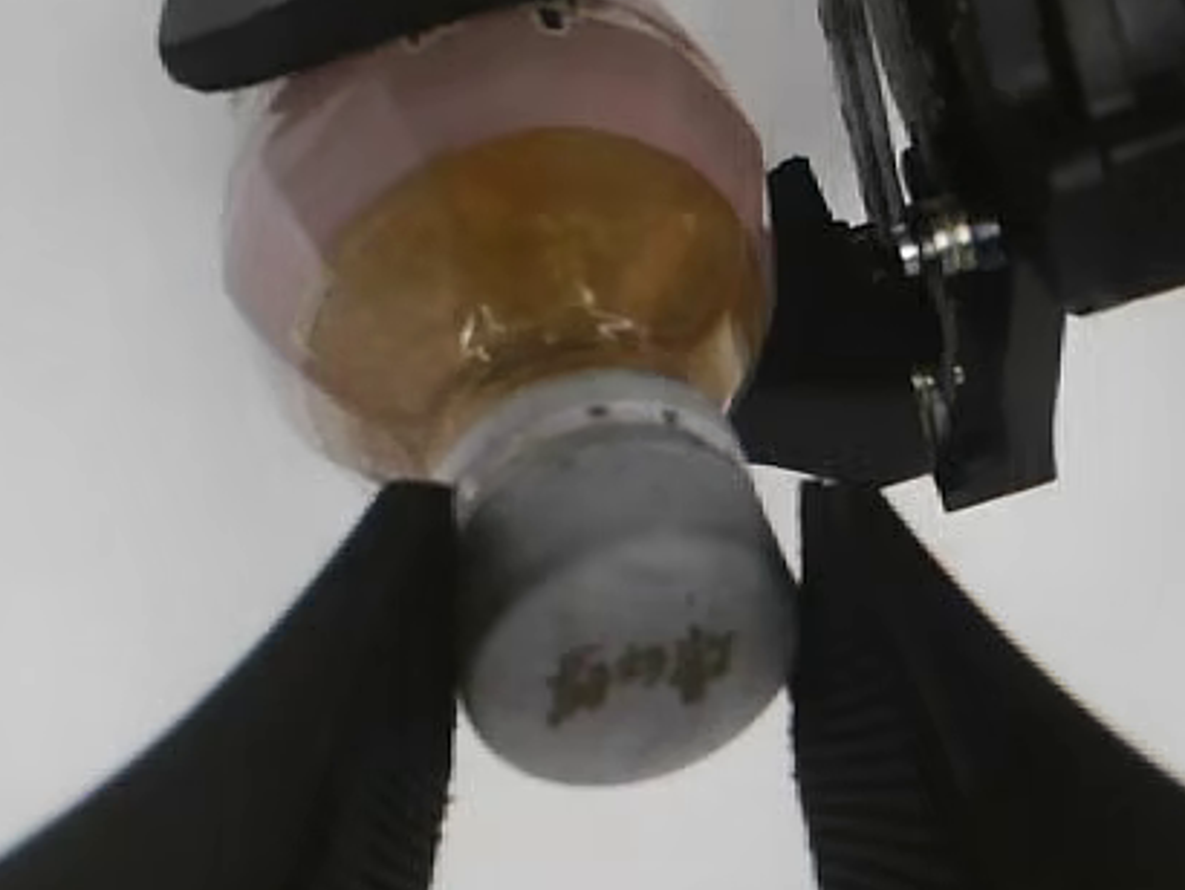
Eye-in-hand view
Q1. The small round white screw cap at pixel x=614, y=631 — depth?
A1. 11 cm, roughly.

